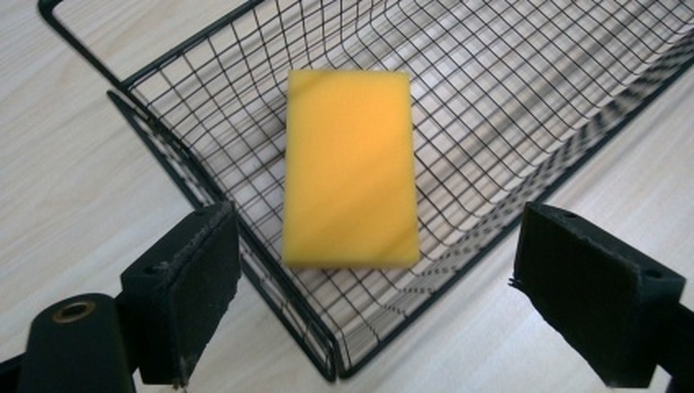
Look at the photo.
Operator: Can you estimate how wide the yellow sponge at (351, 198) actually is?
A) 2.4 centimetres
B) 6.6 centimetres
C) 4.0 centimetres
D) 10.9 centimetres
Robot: B
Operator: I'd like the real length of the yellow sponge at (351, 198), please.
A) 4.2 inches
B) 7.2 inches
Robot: A
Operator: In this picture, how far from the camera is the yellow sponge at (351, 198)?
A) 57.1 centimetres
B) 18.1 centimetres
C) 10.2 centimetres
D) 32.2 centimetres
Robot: B
